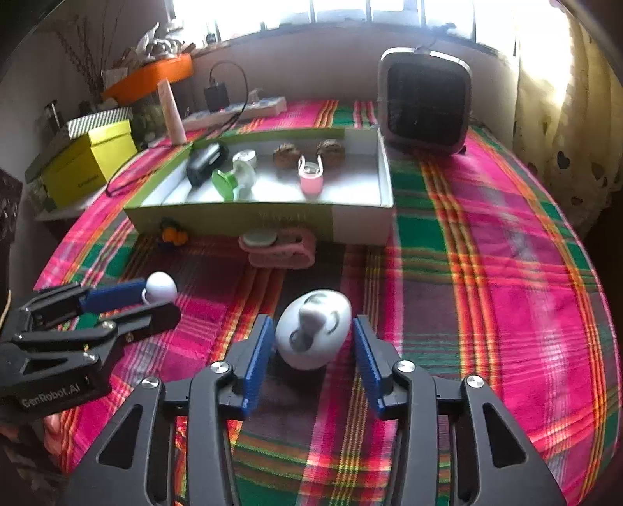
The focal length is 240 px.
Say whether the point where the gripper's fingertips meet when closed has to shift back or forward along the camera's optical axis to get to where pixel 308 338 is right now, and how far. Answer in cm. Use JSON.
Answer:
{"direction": "back", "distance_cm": 2.6}

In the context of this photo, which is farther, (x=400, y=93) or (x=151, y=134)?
(x=151, y=134)

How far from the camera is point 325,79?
0.476 metres

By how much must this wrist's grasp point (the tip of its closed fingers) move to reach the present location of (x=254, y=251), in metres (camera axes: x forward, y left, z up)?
(0.018, 0.035, 0.042)

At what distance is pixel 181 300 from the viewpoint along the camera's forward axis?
0.491ft

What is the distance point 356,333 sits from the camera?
0.106 meters

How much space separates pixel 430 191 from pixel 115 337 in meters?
0.260

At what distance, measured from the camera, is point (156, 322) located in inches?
4.38

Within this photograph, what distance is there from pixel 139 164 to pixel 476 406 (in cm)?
55.5

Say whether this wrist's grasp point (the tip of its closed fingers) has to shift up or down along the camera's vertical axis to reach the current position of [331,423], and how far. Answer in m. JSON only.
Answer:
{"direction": "down", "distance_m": 0.041}

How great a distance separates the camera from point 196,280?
160mm

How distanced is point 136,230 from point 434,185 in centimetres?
32.0

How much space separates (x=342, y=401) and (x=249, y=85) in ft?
2.328

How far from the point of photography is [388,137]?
262mm

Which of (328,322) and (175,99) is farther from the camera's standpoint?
(175,99)

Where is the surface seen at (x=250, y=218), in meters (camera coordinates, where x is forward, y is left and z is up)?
(0.163, 0.041, 0.030)

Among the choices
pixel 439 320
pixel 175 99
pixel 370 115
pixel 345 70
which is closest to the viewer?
pixel 439 320

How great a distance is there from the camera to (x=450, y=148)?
0.769 feet

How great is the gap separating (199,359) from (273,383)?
4.8 cm

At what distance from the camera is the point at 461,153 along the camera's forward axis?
26.2 cm

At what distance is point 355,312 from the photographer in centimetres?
13.4

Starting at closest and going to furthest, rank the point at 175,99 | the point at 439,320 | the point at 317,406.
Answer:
1. the point at 317,406
2. the point at 439,320
3. the point at 175,99

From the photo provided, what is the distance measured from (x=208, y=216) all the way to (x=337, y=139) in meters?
0.163

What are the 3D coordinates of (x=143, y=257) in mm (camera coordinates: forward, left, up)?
(183, 154, 3)

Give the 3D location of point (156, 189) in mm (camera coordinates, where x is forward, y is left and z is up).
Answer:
(220, 172, 80)

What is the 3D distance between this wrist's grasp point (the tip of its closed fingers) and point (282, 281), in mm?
38

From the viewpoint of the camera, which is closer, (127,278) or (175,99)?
(127,278)
